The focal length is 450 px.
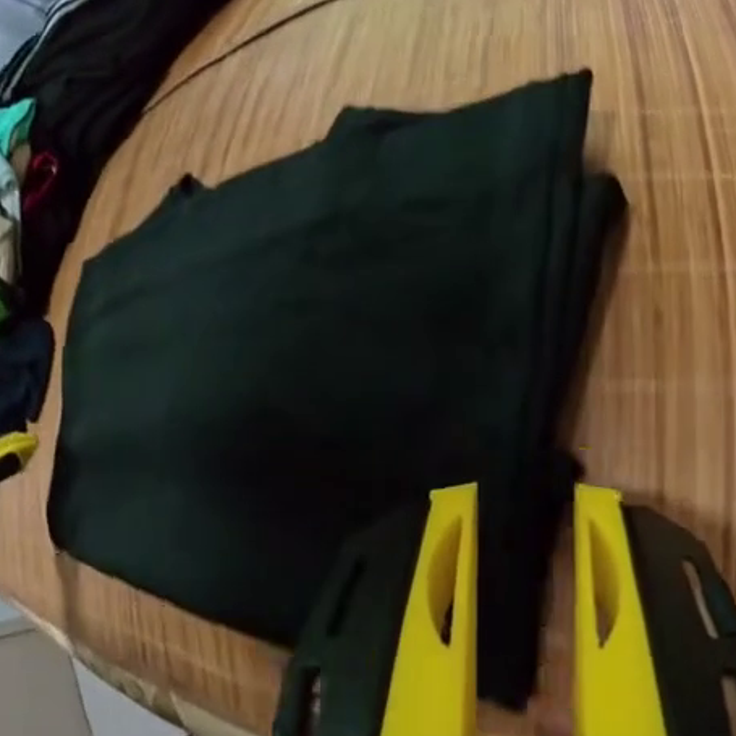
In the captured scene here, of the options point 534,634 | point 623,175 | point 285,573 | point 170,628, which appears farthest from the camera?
point 170,628

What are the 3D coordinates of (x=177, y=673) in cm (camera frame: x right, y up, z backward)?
(-18.9, -24.1, -33.1)

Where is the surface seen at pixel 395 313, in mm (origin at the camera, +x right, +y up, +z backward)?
(14, 31, -260)

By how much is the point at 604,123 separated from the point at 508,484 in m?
0.223

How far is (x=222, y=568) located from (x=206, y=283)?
211mm

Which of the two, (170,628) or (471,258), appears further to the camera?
(170,628)

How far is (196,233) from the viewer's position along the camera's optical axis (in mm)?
396

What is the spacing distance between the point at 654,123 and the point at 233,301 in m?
0.293

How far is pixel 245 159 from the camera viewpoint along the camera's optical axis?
410mm

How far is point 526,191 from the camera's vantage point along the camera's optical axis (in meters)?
0.215

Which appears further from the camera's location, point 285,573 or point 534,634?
point 285,573

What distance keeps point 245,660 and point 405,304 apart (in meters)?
0.264

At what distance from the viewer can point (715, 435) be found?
162mm

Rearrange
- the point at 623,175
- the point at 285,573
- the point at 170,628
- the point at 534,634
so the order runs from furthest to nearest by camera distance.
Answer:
the point at 170,628 > the point at 285,573 > the point at 623,175 > the point at 534,634

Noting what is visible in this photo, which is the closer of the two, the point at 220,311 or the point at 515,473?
the point at 515,473

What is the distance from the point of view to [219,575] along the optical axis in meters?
0.306

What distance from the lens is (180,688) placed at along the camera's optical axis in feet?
1.074

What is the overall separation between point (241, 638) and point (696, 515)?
1.007ft

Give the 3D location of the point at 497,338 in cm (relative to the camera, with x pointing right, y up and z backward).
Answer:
(6.2, 1.6, -22.1)

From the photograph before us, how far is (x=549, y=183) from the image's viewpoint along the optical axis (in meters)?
0.208

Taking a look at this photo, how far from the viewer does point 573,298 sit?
198 mm

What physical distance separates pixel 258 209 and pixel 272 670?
0.326 meters

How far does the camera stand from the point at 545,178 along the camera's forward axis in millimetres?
210
